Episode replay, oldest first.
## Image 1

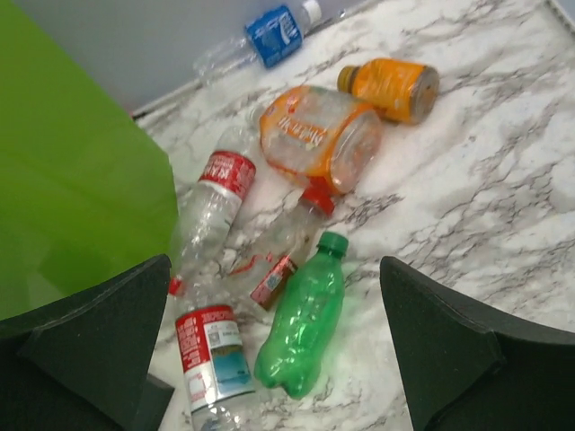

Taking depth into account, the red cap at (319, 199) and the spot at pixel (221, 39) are 35.2 cm apart.
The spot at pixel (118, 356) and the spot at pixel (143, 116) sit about 60.9 cm from each other.
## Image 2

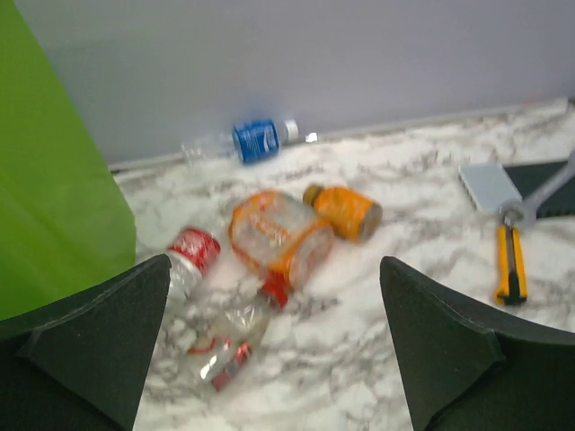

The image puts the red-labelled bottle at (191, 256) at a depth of 47.1 cm.
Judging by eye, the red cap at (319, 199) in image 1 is 38.7 cm from the camera.
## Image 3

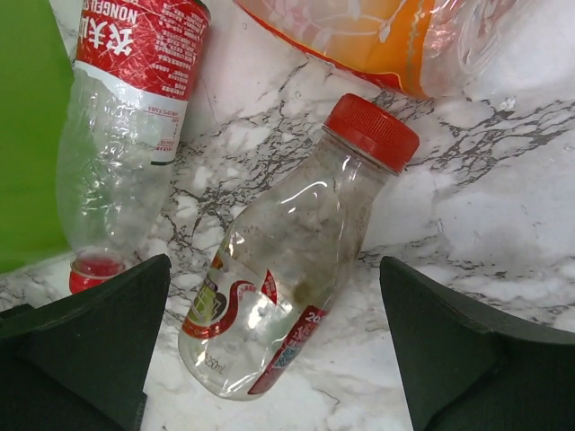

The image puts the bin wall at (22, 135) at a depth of 20.9 cm.
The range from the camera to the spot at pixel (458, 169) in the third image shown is 16.1 cm.
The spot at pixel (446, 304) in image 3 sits 9.2 cm from the camera.
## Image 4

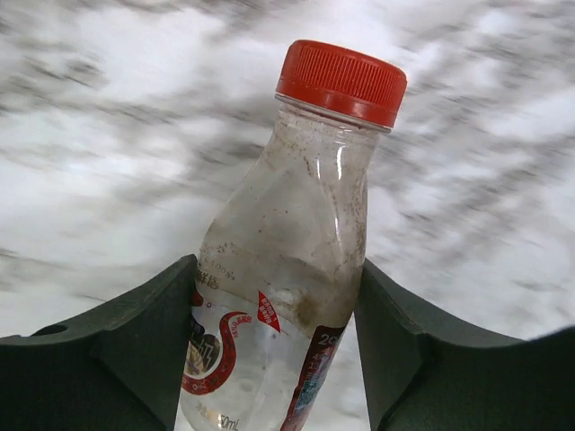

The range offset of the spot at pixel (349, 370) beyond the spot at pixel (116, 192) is 3.5 cm.
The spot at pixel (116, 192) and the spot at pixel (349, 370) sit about 15.4 cm from each other.
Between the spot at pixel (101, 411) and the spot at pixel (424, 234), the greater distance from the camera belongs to the spot at pixel (424, 234).
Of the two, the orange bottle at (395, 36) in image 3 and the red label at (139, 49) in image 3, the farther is the red label.
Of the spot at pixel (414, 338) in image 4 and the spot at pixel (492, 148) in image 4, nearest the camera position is the spot at pixel (414, 338) in image 4.
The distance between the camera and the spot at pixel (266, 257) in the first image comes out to 37.1 cm.
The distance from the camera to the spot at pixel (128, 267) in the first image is 37.5 cm.
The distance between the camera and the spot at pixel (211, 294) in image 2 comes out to 49.2 cm.
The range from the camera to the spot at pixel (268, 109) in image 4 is 16.9 cm.
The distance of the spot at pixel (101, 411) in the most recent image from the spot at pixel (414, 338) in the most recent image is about 6.6 cm.
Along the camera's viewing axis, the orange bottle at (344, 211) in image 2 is 50.1 cm out.
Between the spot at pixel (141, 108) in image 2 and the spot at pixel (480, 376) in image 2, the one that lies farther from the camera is the spot at pixel (141, 108) in image 2.
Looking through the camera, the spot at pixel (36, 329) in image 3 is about 7.4 cm away.
